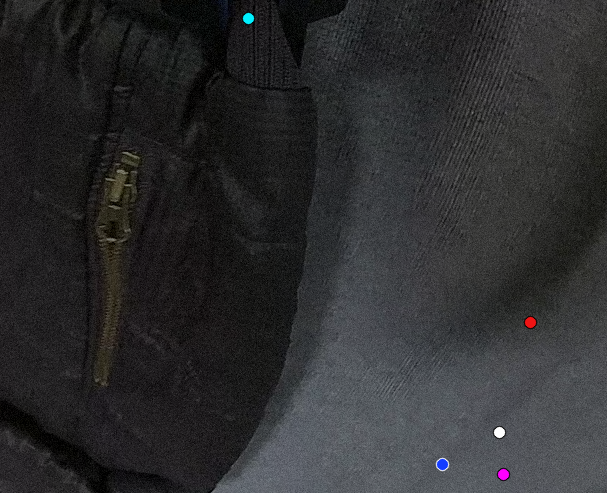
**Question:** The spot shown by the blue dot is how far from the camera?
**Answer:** ~0.215 m

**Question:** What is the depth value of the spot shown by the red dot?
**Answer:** ~0.163 m

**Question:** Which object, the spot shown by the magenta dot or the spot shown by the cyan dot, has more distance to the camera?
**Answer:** The spot shown by the magenta dot

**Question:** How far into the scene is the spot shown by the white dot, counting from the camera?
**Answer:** ~0.196 m

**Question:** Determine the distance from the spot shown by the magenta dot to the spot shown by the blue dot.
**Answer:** ~0.036 m

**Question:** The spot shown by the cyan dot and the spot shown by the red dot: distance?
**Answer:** ~0.143 m

